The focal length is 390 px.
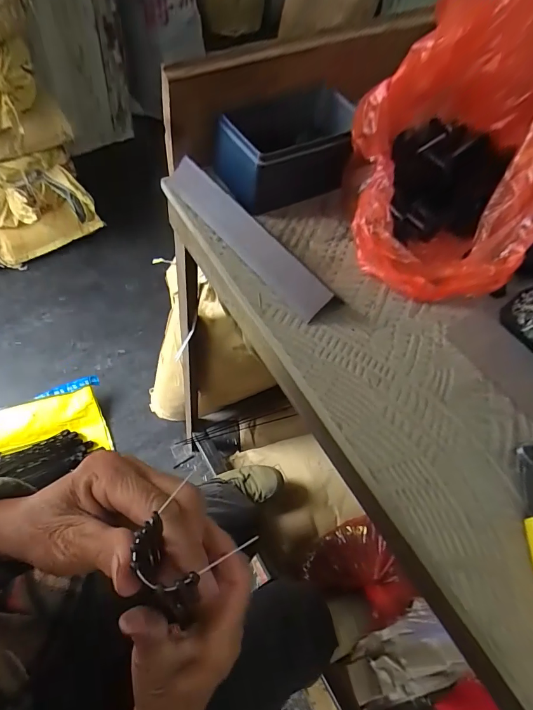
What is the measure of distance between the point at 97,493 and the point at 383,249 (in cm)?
35.4

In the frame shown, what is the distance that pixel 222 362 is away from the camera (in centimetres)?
77.6

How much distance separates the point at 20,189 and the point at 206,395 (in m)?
1.054

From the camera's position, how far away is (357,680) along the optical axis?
76.7cm

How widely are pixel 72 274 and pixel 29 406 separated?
0.652 m

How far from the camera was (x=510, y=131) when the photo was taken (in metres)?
0.477

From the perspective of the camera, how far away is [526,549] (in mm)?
297

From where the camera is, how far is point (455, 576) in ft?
0.911

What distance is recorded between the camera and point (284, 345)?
375 millimetres

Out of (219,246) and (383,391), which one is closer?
(383,391)

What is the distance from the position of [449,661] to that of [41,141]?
6.360 ft

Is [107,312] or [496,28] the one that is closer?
[496,28]

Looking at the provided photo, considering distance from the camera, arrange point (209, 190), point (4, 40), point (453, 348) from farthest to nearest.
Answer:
point (4, 40), point (209, 190), point (453, 348)

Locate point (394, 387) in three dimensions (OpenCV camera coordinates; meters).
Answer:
(0.109, 0.035, 0.372)

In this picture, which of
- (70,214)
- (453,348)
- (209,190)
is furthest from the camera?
(70,214)

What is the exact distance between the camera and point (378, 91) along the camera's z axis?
17.13 inches

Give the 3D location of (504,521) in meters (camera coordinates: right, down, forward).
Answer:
(0.176, 0.131, 0.308)

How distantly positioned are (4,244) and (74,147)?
110.0 cm

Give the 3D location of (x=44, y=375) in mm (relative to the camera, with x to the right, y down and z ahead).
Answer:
(-765, 77, 1250)

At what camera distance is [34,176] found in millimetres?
1423

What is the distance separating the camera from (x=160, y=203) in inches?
58.87

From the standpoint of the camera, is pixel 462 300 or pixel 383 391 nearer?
pixel 383 391

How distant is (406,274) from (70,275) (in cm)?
146.1
